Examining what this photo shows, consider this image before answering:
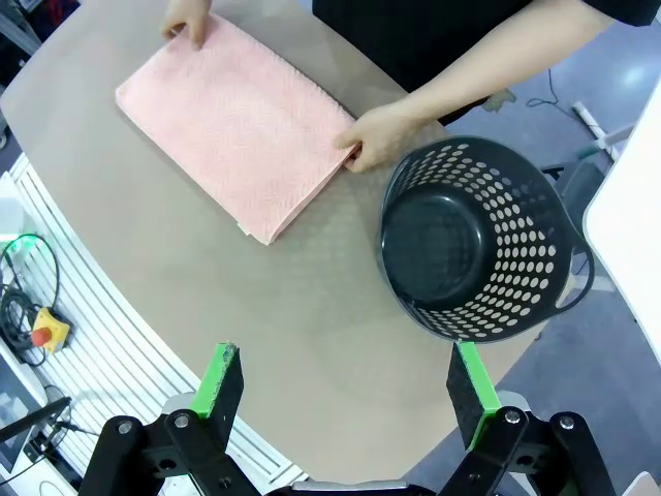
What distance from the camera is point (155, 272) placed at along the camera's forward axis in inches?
22.92

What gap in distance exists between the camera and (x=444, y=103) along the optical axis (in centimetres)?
46.2

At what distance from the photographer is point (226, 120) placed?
57.1 cm

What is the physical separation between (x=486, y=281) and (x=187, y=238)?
50.1 centimetres

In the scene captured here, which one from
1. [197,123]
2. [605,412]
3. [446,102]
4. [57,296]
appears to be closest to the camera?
[446,102]

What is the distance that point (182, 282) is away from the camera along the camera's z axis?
0.584 meters

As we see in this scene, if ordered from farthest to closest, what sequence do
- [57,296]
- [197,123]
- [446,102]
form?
[57,296] > [197,123] > [446,102]

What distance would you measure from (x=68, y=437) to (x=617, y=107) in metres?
2.829

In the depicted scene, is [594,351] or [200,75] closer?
[200,75]

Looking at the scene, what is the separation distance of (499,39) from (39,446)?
1.261 meters

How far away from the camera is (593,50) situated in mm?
1618

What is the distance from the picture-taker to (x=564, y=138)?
1.590 m

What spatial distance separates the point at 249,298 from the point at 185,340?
13.4 centimetres

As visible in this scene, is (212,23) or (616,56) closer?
(212,23)

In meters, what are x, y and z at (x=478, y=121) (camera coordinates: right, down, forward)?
(0.682, -0.615, 1.578)

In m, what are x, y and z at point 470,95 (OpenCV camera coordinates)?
(0.186, -0.213, 0.450)

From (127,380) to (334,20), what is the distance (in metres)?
0.854

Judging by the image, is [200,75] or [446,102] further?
[200,75]

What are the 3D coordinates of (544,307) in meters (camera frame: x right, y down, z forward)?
(0.277, 0.070, 0.430)

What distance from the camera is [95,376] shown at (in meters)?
0.709

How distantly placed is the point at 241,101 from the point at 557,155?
5.388 feet

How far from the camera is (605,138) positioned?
1.483m

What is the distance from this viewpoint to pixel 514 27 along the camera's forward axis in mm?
385
